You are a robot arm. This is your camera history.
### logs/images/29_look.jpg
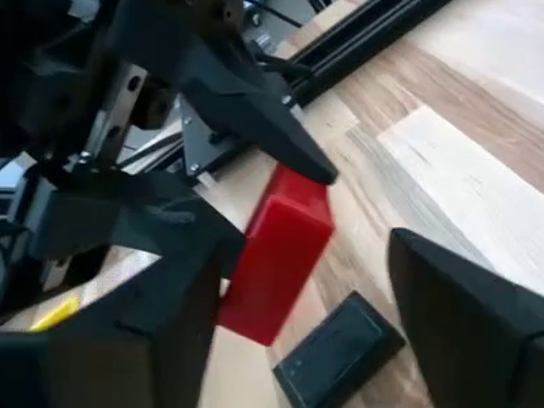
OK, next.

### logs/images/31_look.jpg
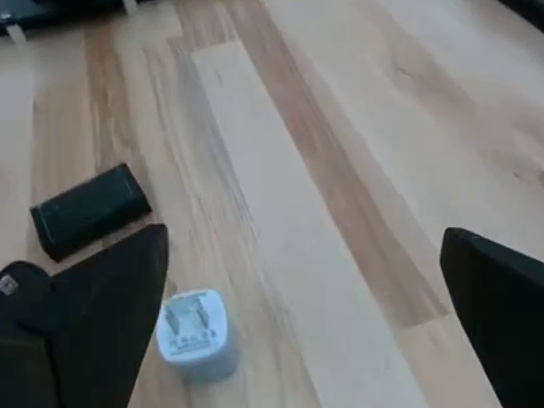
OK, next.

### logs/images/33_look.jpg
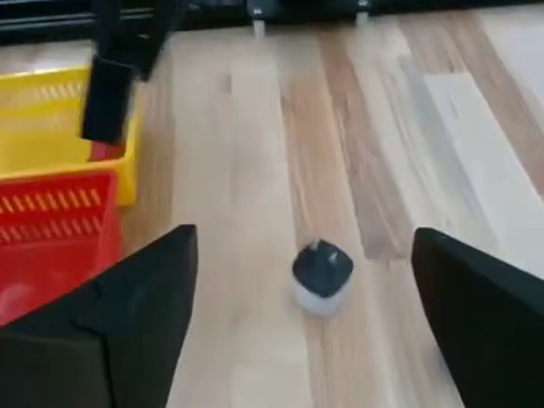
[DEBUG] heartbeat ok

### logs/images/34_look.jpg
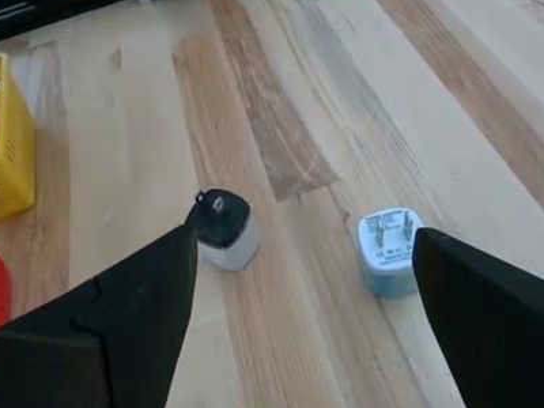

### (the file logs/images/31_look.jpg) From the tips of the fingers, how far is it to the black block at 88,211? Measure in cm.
about 18.5 cm

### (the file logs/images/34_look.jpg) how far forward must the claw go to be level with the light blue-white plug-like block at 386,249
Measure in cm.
about 7.7 cm

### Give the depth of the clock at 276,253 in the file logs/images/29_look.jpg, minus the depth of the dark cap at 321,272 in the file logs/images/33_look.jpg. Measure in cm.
-14.0 cm

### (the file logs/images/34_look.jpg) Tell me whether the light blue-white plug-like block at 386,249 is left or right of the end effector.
right

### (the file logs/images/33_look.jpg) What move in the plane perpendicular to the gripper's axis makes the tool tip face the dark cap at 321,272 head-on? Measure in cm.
right by 1.9 cm, then down by 8.2 cm

